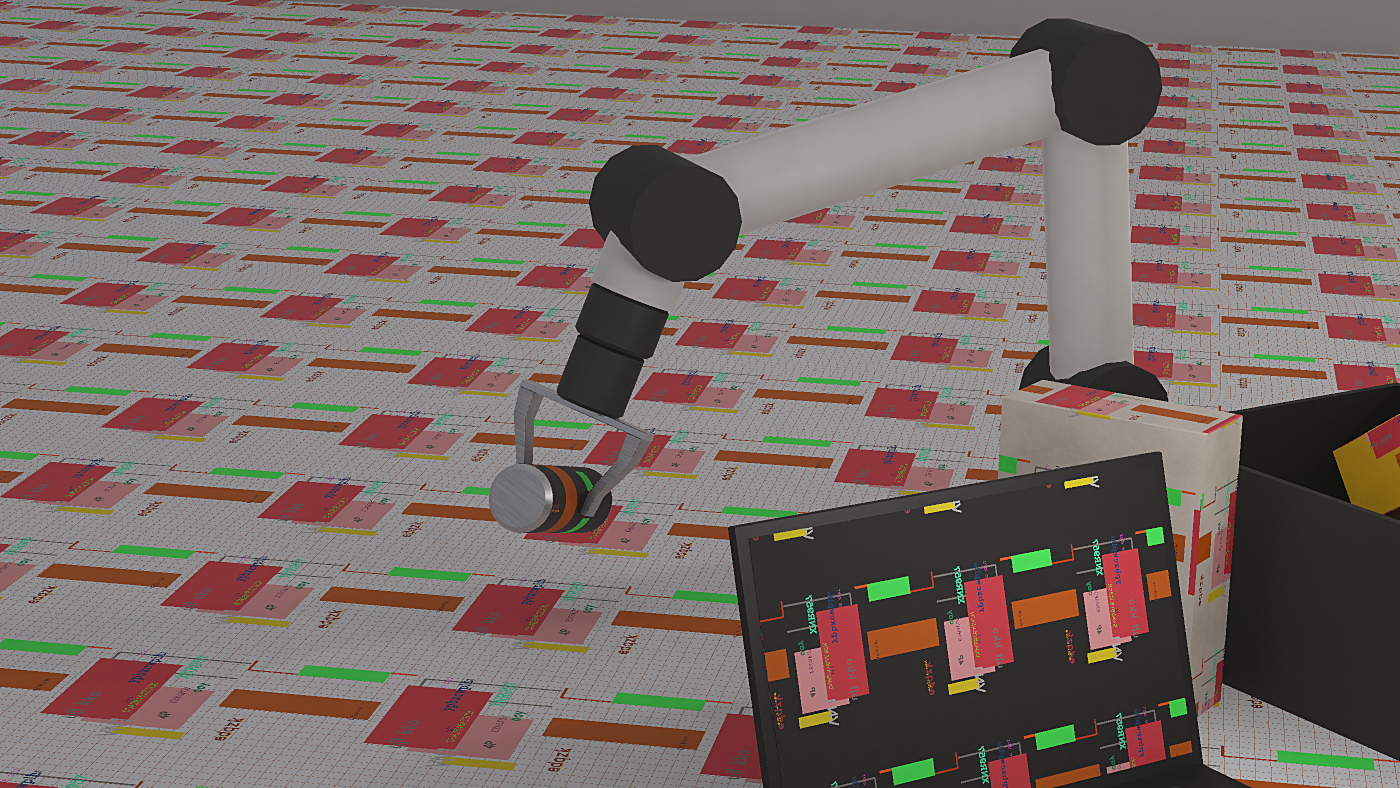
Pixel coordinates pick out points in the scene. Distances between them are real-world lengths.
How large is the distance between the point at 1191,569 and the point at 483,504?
748 mm

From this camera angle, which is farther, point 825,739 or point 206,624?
point 206,624

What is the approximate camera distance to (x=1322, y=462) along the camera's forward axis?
230.7 cm

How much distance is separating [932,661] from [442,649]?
0.48m

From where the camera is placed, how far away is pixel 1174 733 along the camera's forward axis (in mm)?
1932

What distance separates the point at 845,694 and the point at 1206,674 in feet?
1.28

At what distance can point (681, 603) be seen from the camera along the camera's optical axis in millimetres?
2276

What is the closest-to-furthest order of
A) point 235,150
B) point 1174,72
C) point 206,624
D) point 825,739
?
point 825,739, point 206,624, point 235,150, point 1174,72

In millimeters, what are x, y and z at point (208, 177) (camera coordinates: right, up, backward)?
(-698, 308, -3998)

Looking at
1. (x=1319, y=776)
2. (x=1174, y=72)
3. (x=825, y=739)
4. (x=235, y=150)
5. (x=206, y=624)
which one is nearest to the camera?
(x=825, y=739)

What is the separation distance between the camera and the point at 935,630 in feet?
6.00

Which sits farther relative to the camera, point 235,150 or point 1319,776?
point 235,150

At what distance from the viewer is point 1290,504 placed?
2.05 meters

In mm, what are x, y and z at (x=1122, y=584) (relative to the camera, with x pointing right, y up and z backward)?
(288, -130, -1915)

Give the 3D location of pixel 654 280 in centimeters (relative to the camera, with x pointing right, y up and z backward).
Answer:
(-3.5, 8.7, -216.6)

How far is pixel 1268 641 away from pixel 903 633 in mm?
396

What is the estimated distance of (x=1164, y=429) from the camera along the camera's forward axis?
2.00m

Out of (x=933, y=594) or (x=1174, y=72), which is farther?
(x=1174, y=72)

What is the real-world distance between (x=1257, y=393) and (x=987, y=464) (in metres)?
0.43

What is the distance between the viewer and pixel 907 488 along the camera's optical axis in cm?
260.4

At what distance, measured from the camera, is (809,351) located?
10.173 ft

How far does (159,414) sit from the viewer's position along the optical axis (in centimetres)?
278.4

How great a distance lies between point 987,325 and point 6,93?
82.71 inches
